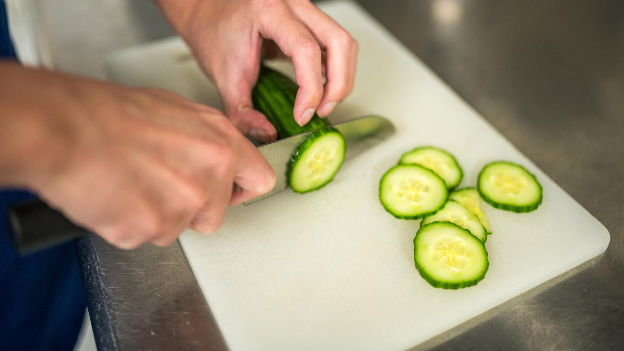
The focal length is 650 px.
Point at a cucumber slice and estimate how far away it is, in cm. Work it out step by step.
Location: (449, 256)
Endpoints: (415, 237), (485, 275)
Size in the image = √((485 - 415)² + (275 - 237)²) = 80 px
Physical size ≈ 4.9 cm
Distance = focal length × physical size / size in the image = 650 × 4.9 / 80 = 39.8 cm
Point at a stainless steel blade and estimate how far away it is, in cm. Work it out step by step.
Location: (351, 132)
Endpoints: (243, 202), (390, 122)
Size in the image = √((390 - 243)² + (202 - 122)²) = 167 px
Physical size ≈ 12.1 cm
Distance = focal length × physical size / size in the image = 650 × 12.1 / 167 = 47.1 cm
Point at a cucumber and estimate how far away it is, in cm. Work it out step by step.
Location: (314, 148)
Endpoints: (260, 68), (329, 182)
Size in the image = √((329 - 260)² + (182 - 68)²) = 133 px
Physical size ≈ 9.2 cm
Distance = focal length × physical size / size in the image = 650 × 9.2 / 133 = 45.0 cm
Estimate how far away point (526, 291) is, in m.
0.419
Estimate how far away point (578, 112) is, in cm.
54.2
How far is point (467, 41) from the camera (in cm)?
61.9
